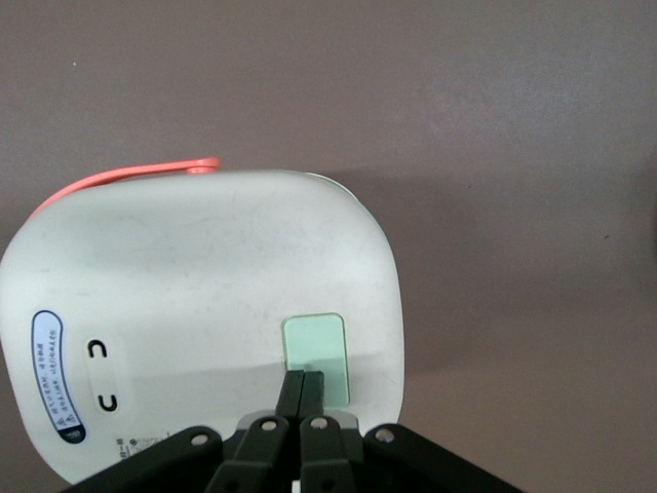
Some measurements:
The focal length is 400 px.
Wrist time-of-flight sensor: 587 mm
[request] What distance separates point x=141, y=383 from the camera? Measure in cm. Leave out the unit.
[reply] 16.9
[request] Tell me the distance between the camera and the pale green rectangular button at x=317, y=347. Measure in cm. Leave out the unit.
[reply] 16.5
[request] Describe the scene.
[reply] A rounded white object sits on a plain brownish-grey surface, partly cut off at the left edge of the view. It has a coral strip along its top edge, a pale green rectangle and a blue-and-white label. A black gripper reaches in from the bottom, with its tip over the green rectangle.
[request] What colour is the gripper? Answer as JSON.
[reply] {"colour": "black"}
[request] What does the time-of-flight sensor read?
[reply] 587 mm
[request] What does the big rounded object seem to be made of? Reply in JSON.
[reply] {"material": "plastic"}
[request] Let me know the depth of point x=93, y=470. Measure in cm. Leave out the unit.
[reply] 18.0
